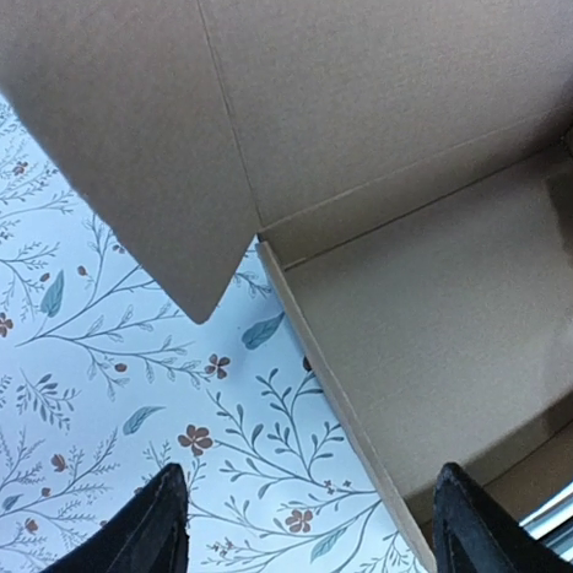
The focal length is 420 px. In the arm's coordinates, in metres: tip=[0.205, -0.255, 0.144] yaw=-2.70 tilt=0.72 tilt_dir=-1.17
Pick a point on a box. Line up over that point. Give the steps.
Box: at (372, 128)
Going straight down, the gripper lands at: (303, 433)
Offset right in the image ≈ 0.025 m
Offset up in the image ≈ 0.120 m
Image right, in the arm's axes = (cos(yaw), sin(yaw)) = (cos(-2.70), sin(-2.70)) = (-0.904, -0.427)
Image up, in the arm's axes = (-sin(yaw), cos(yaw)) = (0.427, -0.904)
Move = offset right * image right + offset up * image up = 0.025 * (-0.904, -0.427) + 0.120 * (0.427, -0.904) = (0.029, -0.119) m
New position = tip + move = (0.205, -0.255) + (0.029, -0.119) = (0.234, -0.374) m
Distance to move = sqrt(0.029^2 + (-0.119)^2) = 0.122 m
Already lined up (within 0.02 m)? 0.122 >= 0.02, so no
